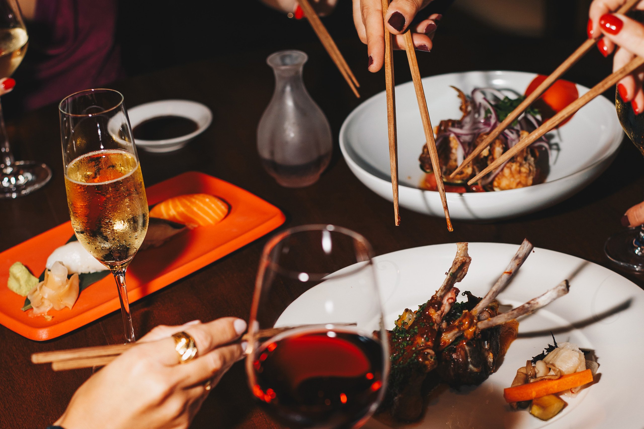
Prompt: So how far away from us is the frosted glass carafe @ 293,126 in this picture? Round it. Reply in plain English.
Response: 29 inches from the camera.

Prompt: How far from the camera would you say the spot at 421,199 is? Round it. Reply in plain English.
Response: Roughly 25 inches.

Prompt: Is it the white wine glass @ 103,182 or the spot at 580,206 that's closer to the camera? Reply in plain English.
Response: The nearer one is the white wine glass @ 103,182.

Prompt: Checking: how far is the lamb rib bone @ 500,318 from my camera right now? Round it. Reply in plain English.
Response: 20 inches from the camera.

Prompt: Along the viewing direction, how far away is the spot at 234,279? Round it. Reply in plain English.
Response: It's about 25 inches away.

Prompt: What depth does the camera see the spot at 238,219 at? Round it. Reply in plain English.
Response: About 28 inches.

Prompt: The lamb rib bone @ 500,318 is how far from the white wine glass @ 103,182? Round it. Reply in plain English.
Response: Looks like 11 inches.

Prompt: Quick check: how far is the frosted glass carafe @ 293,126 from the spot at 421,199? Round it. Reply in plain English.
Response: approx 7 inches

